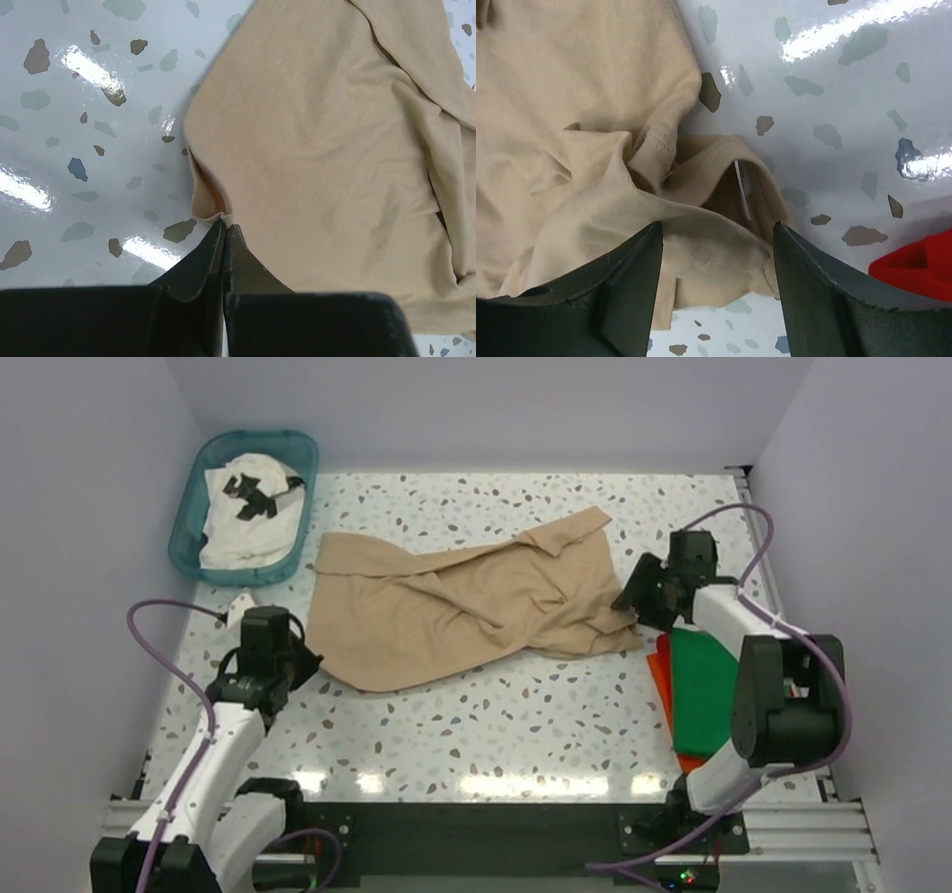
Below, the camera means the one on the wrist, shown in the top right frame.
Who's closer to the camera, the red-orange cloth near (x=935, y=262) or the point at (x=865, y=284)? the point at (x=865, y=284)
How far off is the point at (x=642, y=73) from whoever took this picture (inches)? 7 in
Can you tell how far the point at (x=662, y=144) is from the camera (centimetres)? 15 cm
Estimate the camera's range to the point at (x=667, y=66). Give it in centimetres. 18 cm
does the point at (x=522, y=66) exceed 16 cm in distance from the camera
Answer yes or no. yes
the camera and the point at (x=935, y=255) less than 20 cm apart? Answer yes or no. yes
